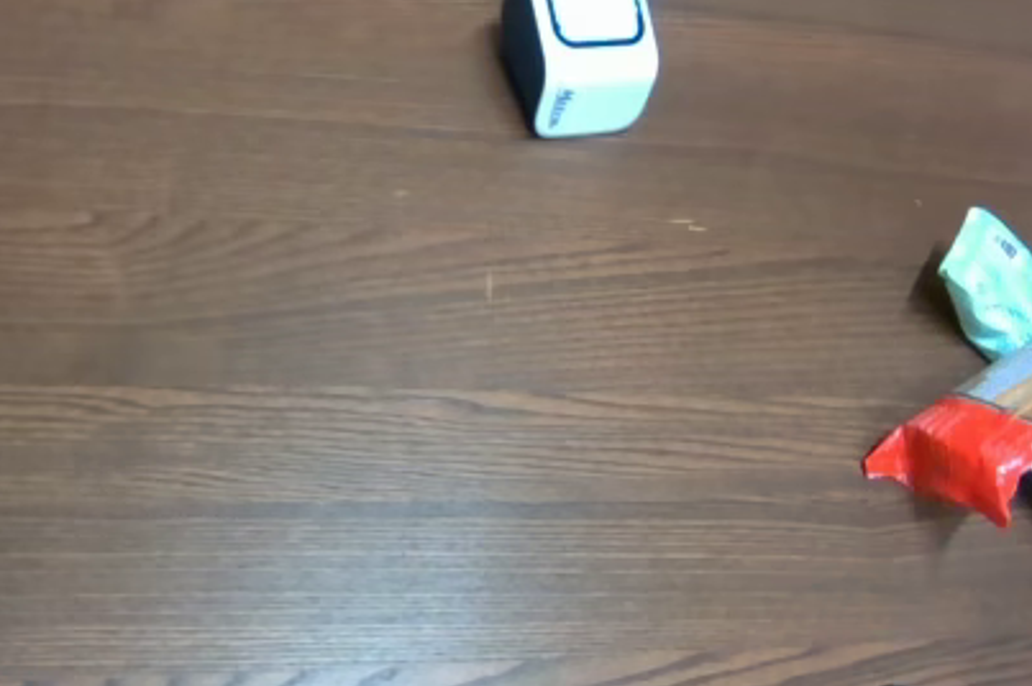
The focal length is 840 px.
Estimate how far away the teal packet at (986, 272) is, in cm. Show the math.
Real size ≈ 9.0 cm
Endpoints: (960, 234), (1030, 338)
Size in the image = √((1030 - 960)² + (338 - 234)²) = 125 px
Depth = focal length · real size / size in the image = 840 · 9.0 / 125 = 60.5 cm
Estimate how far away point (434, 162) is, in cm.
58.1
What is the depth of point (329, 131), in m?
0.575
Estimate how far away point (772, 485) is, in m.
0.524
